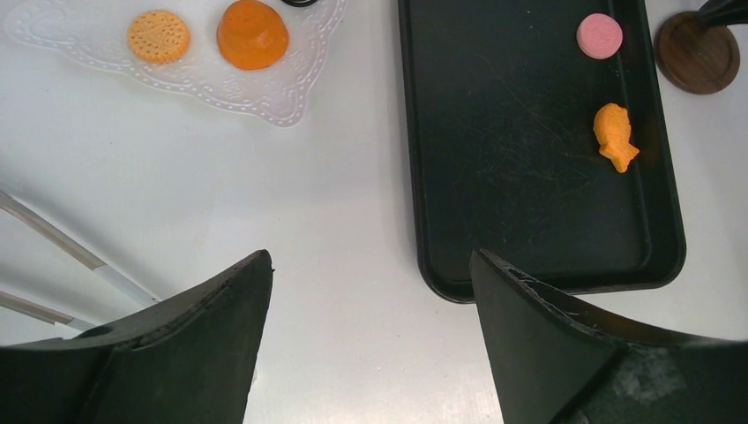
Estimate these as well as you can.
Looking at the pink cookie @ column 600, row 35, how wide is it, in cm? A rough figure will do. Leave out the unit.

5

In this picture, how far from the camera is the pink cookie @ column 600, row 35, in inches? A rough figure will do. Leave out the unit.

15

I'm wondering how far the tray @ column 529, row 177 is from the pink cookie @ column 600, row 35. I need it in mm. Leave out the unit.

164

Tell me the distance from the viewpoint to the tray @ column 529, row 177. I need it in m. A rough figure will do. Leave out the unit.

0.35

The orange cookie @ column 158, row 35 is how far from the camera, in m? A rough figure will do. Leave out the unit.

0.32

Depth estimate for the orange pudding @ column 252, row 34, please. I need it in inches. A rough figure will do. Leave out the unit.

12

